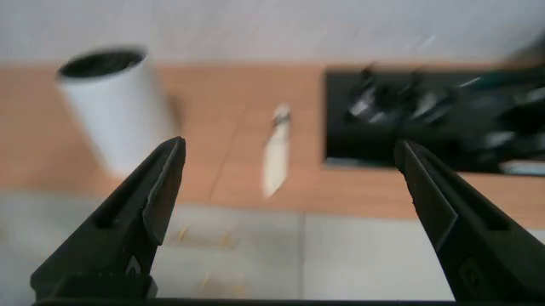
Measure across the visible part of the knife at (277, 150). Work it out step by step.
True span ~ 4.7 cm
Endpoints: (264, 149), (289, 152)
Span in pixels = sqrt((289 - 264)**2 + (152 - 149)**2) = 25 px
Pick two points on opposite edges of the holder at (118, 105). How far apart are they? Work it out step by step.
True span ~ 14.3 cm
Endpoints: (83, 125), (158, 83)
Span in pixels = sqrt((158 - 83)**2 + (125 - 83)**2) = 86 px
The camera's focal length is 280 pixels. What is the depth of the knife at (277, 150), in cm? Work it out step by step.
Distance from the camera = focal length * true span / span in pixels = 280 * 4.7 / 25 = 52.6 cm
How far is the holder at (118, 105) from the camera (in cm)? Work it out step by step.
Distance from the camera = focal length * true span / span in pixels = 280 * 14.3 / 86 = 46.6 cm
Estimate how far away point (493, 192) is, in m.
0.417
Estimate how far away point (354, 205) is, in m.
0.427
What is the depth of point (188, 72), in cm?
81.1
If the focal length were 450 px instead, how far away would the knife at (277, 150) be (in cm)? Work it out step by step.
Distance from the camera = focal length * true span / span in pixels = 450 * 4.7 / 25 = 84.6 cm
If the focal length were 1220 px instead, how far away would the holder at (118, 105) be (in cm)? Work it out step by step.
Distance from the camera = focal length * true span / span in pixels = 1220 * 14.3 / 86 = 202.9 cm
